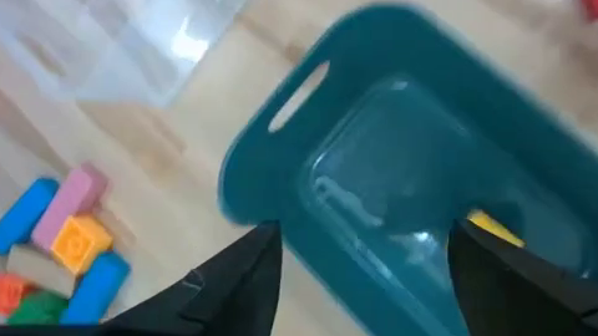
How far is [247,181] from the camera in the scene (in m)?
0.234

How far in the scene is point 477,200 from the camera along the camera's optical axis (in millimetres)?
243

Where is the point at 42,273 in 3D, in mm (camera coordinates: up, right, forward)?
(-86, -208, 347)

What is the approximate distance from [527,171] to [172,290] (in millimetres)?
226

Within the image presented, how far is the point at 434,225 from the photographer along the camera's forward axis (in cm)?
25.2

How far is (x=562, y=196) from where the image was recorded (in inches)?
8.67

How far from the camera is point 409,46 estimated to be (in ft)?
0.721

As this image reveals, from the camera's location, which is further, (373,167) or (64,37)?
(64,37)

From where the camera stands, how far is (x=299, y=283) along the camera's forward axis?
0.286m

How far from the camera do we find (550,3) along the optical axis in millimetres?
236

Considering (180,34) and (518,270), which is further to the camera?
(180,34)

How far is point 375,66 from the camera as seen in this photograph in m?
0.245

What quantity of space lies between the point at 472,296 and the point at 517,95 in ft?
0.399

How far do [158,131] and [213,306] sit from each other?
29.2cm

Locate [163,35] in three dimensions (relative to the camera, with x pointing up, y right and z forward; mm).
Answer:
(106, -107, 334)

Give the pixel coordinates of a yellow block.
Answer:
(495,229)

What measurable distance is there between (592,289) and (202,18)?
0.318m
